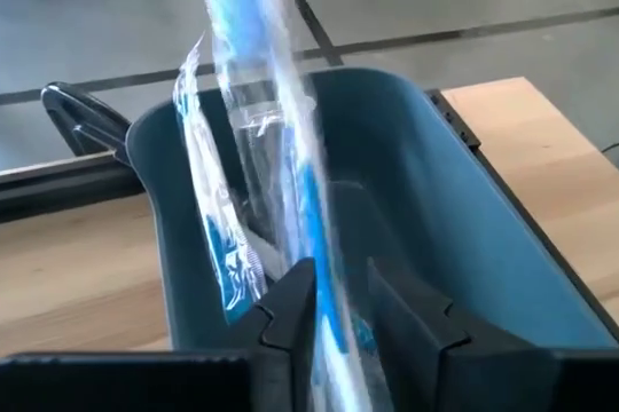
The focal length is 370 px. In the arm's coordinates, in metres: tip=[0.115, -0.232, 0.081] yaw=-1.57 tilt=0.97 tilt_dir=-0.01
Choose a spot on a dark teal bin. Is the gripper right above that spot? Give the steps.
Dark teal bin: pixel (440, 196)
Spot straight below the gripper: (327, 351)
Gap right in the image ≈ 0.055 m
Gap up in the image ≈ 0.064 m
Image right, in the arm's axes = (cos(yaw), sin(yaw)) = (cos(-1.57), sin(-1.57)) = (0.001, -1.000)
Image up, in the arm's axes = (-sin(yaw), cos(yaw)) = (1.000, 0.001)
Move = gap right × image right + gap up × image up = 0.055 × (0.001, -1.000) + 0.064 × (1.000, 0.001) = (0.064, -0.055) m
Goal = tip + move = (0.115, -0.232) + (0.064, -0.055) = (0.179, -0.287) m
Distance to move = √(0.064² + (-0.055)²) = 0.084 m
Lined up (within 0.02 m)? 0.084 ≥ 0.02, so no
